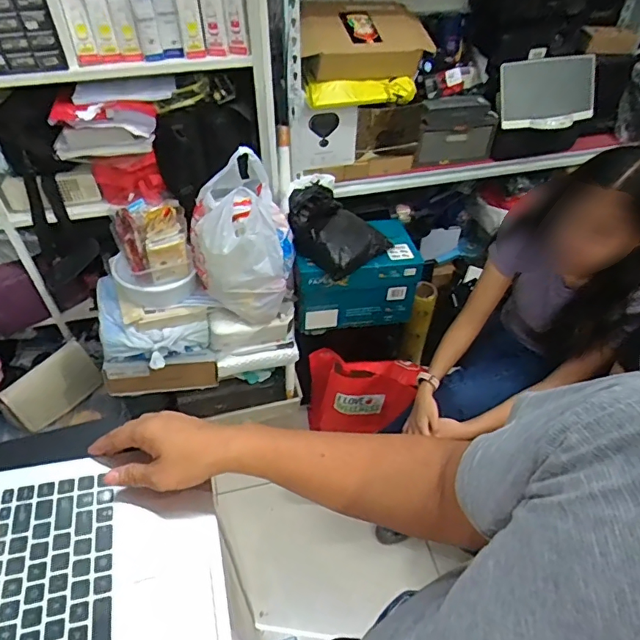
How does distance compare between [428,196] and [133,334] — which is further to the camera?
[428,196]

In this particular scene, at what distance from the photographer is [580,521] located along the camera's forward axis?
9.93 inches

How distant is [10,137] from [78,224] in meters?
0.24

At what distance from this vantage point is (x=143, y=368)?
1254 millimetres

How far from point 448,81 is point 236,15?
25.48 inches

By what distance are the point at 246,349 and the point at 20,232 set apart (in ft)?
2.19

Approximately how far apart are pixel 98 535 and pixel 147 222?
860mm

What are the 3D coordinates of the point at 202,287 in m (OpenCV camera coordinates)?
(-0.308, -0.086, 1.302)

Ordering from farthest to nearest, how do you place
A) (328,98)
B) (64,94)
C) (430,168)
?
(430,168) → (328,98) → (64,94)

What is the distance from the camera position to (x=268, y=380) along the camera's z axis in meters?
1.49

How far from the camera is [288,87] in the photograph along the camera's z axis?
3.945 feet

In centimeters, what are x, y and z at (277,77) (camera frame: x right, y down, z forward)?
(-10.4, -58.5, 119.1)

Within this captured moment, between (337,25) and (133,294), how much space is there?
0.82m

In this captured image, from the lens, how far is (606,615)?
0.721ft

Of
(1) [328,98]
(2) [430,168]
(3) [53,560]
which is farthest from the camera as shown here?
(2) [430,168]

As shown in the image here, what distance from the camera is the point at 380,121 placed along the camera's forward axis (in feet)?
4.37

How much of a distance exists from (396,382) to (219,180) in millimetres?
793

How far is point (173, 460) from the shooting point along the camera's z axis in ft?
1.59

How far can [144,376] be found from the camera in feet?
4.21

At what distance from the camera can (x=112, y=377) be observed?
1.28 m

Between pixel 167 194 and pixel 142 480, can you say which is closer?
pixel 142 480

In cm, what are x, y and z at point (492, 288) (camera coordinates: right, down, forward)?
(41.6, -7.5, 119.3)

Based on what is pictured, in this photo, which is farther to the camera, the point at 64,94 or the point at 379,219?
the point at 379,219
